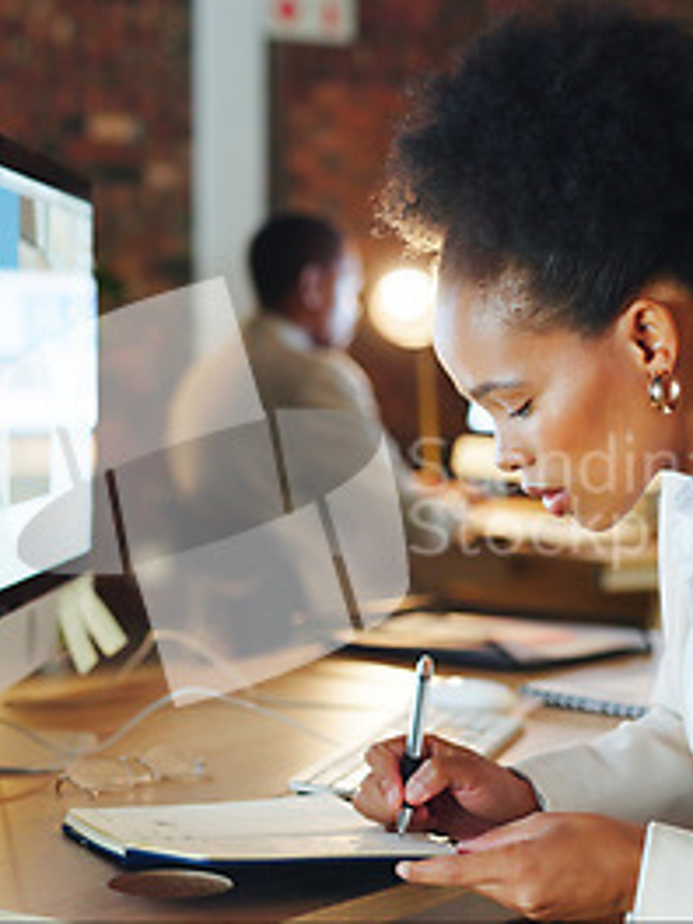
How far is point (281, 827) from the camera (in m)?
1.19
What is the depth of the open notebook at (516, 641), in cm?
205.9
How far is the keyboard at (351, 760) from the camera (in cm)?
157.1
